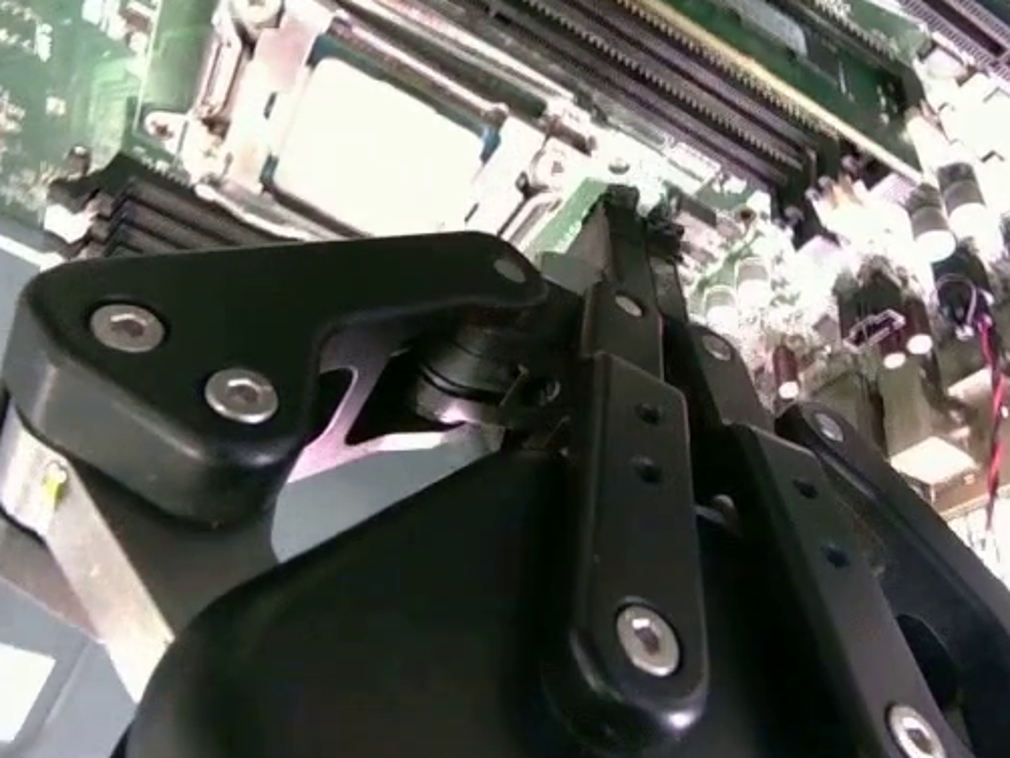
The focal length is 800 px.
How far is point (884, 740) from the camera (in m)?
0.06
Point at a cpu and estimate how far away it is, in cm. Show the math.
Position in the image: (371, 147)
Edge pixels: (295, 115), (465, 206)
Apparent size = √((465 - 295)² + (206 - 115)²) = 193 px
Physical size ≈ 4.2 cm
Distance from the camera = focal length · physical size / apparent size = 800 · 4.2 / 193 = 17.4 cm
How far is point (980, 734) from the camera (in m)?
0.08
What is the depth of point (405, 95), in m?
0.17
